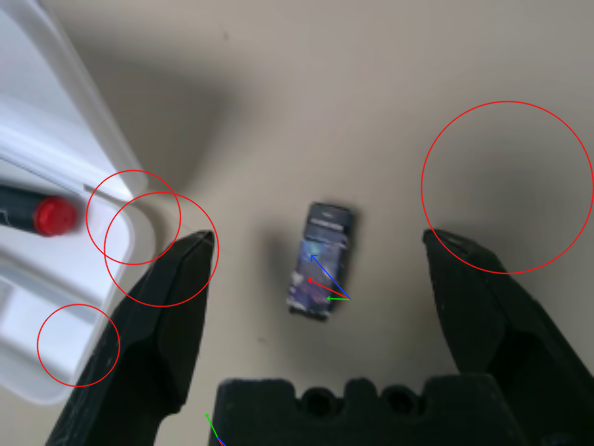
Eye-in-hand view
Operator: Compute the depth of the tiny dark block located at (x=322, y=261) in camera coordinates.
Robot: 0.135 m
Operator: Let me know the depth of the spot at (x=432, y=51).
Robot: 0.150 m
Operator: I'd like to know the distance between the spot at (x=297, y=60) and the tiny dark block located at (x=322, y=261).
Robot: 0.089 m
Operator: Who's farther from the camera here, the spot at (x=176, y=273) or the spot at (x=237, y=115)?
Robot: the spot at (x=237, y=115)
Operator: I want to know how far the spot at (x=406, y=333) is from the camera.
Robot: 0.141 m
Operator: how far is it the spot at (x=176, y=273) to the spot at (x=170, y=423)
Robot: 0.096 m
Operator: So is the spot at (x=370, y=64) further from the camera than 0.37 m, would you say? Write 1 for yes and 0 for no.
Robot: 0
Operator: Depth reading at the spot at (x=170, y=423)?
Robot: 0.152 m
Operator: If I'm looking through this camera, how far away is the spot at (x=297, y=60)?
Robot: 0.160 m
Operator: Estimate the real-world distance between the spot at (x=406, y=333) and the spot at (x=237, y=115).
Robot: 0.115 m
